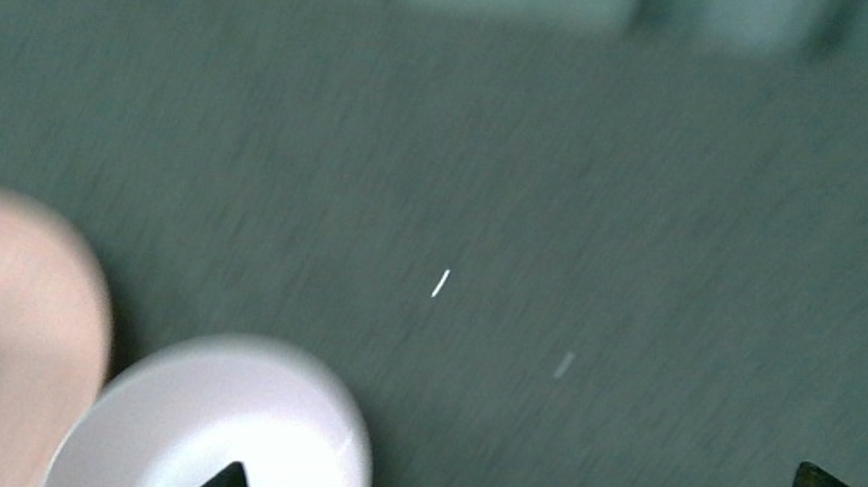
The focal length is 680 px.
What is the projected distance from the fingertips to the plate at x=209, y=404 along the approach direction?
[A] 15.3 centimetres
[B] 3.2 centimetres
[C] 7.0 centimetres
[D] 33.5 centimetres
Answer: [A]
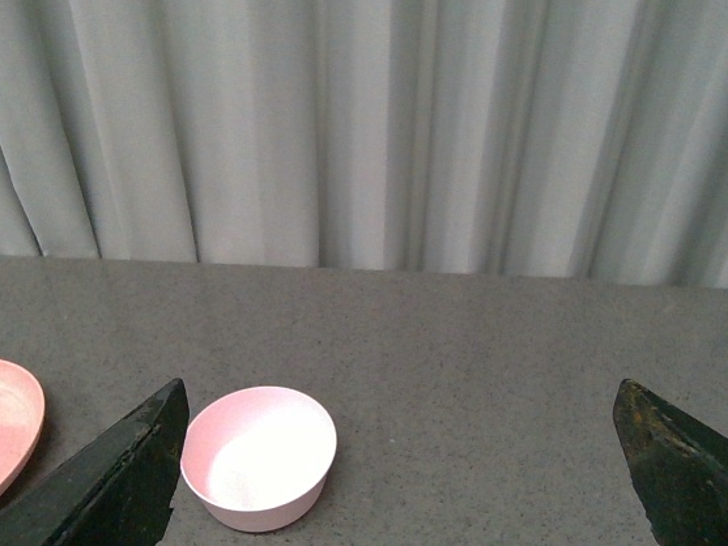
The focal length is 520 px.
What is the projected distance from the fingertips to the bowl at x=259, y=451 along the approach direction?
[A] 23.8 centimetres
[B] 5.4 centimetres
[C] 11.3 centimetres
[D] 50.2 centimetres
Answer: [A]
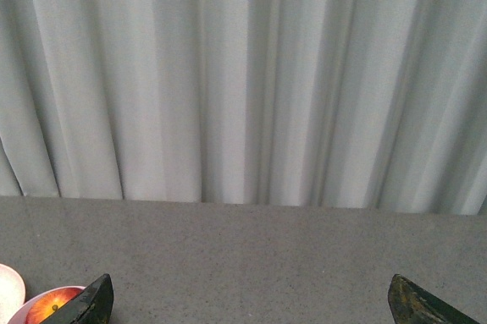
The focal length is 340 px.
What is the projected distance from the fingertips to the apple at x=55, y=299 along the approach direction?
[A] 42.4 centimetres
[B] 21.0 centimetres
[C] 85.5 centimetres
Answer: [B]
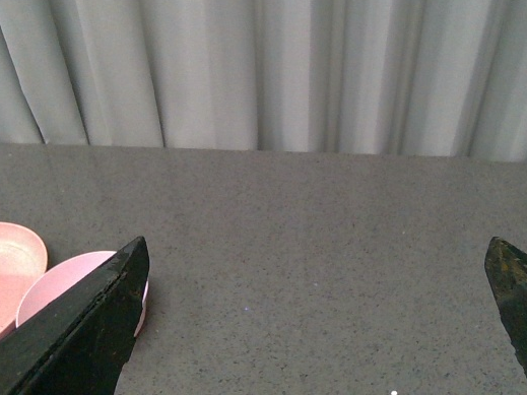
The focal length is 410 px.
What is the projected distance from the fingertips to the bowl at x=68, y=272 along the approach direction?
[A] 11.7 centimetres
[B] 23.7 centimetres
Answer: [B]
